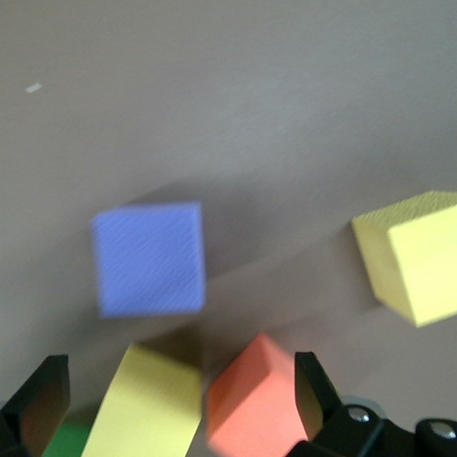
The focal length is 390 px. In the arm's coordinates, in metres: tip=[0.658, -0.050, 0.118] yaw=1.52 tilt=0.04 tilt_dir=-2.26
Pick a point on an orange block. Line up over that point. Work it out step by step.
Orange block: at (255, 421)
Where the gripper would land: (191, 310)
Offset right in the picture: about 0.038 m
Offset up in the picture: about -0.074 m
Picture right, in the arm's axes = (cos(yaw), sin(yaw)) = (cos(1.52), sin(1.52)) = (0.051, 0.999)
Picture up, in the arm's axes = (-sin(yaw), cos(yaw)) = (-0.999, 0.051)
Move = offset right * picture right + offset up * picture up = 0.038 * (0.051, 0.999) + (-0.074) * (-0.999, 0.051) = (0.076, 0.034) m
Goal = tip + move = (0.658, -0.050) + (0.076, 0.034) = (0.734, -0.016) m
Distance to move = sqrt(0.076^2 + 0.034^2) = 0.083 m
Already lined up (within 0.02 m)? 0.083 >= 0.02, so no
